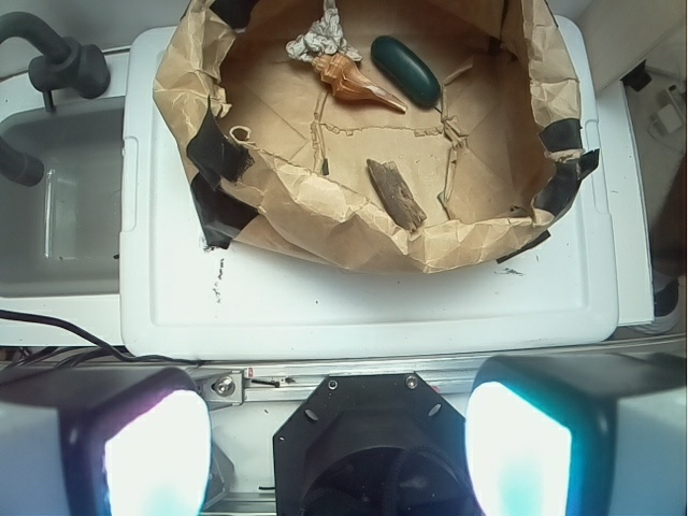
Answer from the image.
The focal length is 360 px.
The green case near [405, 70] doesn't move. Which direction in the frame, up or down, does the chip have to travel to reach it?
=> Up
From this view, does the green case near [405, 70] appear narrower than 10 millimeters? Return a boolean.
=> False
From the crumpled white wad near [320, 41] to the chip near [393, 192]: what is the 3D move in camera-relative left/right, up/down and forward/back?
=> Right by 59 millimeters, then down by 122 millimeters, then forward by 8 millimeters
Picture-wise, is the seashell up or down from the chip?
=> Up
